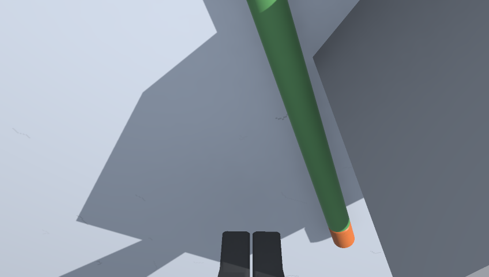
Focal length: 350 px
* **fingertip-to-pen distance:** 5 cm
* **the surface at 119,169 sideways distance from gripper:** left 4 cm
* **required lateral move for the surface at 320,141:** right
